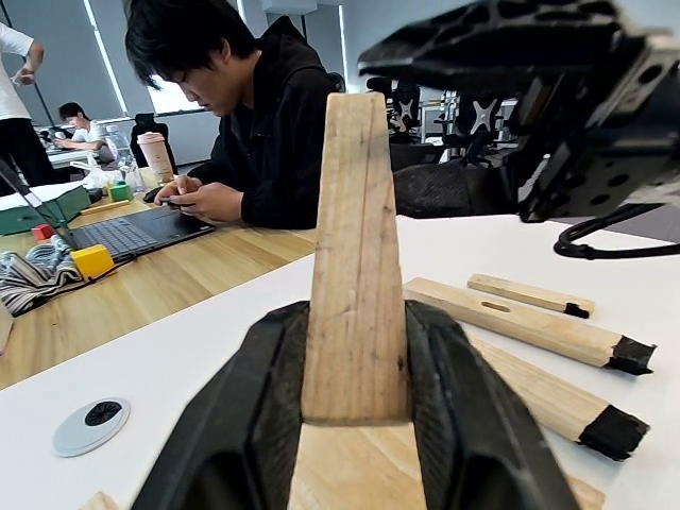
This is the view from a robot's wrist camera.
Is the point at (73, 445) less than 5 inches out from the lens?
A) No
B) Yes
A)
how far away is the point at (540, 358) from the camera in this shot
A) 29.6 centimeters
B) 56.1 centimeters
A)
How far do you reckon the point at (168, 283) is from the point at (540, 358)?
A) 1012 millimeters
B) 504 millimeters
B)
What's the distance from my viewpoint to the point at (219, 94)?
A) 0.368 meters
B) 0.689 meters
B)
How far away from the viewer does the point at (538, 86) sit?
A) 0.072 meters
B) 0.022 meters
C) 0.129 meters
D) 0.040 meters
C)
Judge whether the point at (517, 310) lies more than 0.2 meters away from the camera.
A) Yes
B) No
A)
